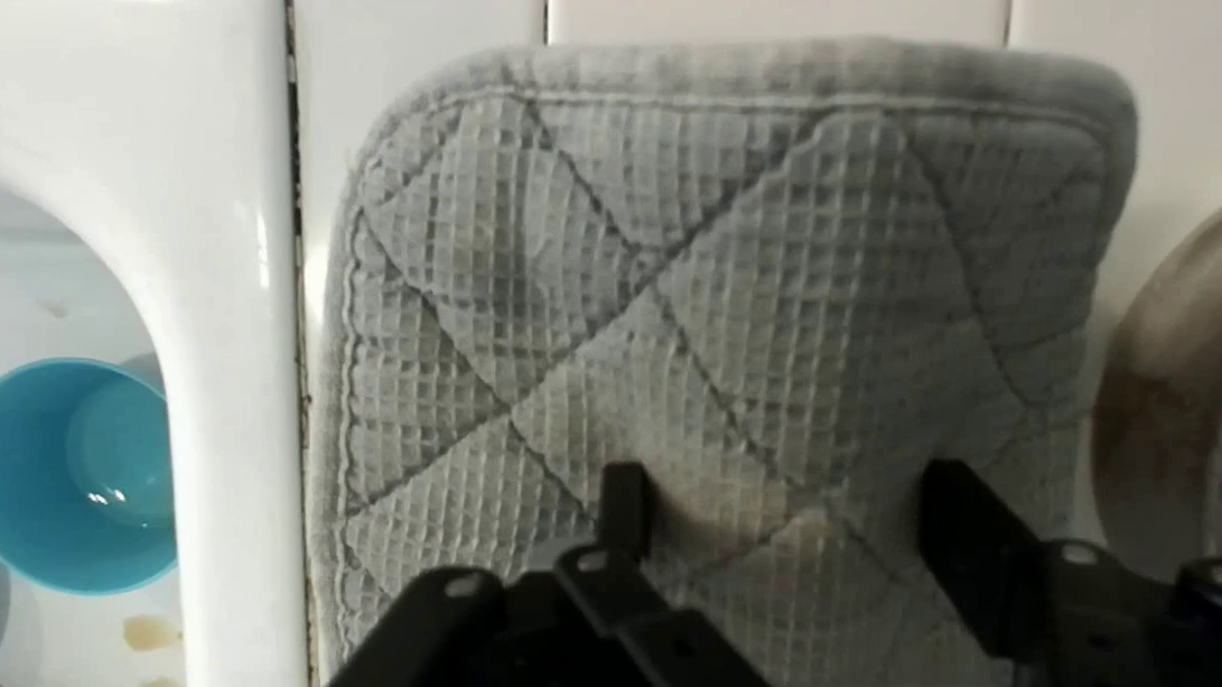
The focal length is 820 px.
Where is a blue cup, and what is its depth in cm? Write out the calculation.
Position in the image: (54, 433)
Edge pixels: (34, 363), (67, 591)
Span in the image = sqrt((67 - 34)**2 + (591 - 363)**2) = 230 px
Physical span ~ 9.3 cm
Depth = focal length * physical span / span in the image = 820 * 9.3 / 230 = 33.2 cm
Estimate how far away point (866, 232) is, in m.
0.127
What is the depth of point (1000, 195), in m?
0.130
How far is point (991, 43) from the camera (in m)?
0.197
